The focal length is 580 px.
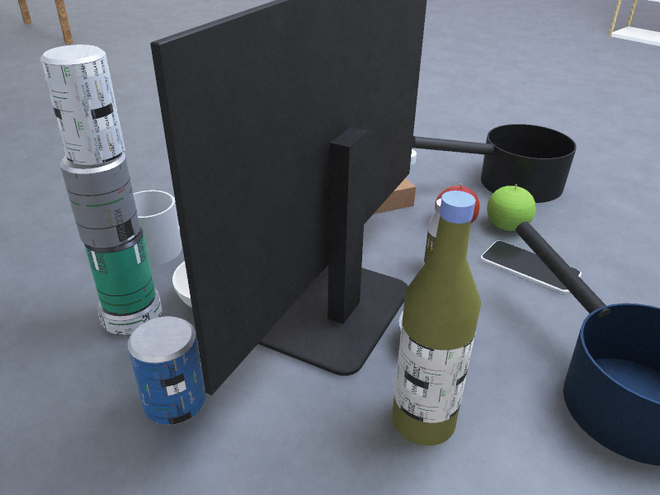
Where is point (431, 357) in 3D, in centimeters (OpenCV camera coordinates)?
(10.3, 11.1, 58.1)

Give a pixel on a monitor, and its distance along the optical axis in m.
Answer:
[289, 172], 0.602 m

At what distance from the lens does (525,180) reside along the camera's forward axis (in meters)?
1.10

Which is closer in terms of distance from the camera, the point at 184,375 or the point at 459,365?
the point at 459,365

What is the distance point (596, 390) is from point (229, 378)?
436mm

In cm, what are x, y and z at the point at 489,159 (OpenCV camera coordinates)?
(31.6, -17.4, 114.0)

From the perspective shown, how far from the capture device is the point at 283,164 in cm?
58.6

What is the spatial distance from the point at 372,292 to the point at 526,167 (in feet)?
1.42

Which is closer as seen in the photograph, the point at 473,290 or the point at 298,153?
the point at 473,290

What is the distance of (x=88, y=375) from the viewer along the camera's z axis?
0.74 m

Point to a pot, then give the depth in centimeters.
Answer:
(516, 167), 109.3 centimeters

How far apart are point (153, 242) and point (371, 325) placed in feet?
1.22

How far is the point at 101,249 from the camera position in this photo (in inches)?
28.43

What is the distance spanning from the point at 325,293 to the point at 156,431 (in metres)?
0.31

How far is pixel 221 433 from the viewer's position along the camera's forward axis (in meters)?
0.67

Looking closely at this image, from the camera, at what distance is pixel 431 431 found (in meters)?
0.64

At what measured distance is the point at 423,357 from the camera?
0.59 m

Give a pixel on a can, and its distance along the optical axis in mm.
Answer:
[101, 202], 683 mm

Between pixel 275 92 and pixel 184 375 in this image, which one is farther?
pixel 184 375

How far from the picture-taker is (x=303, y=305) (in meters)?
0.84
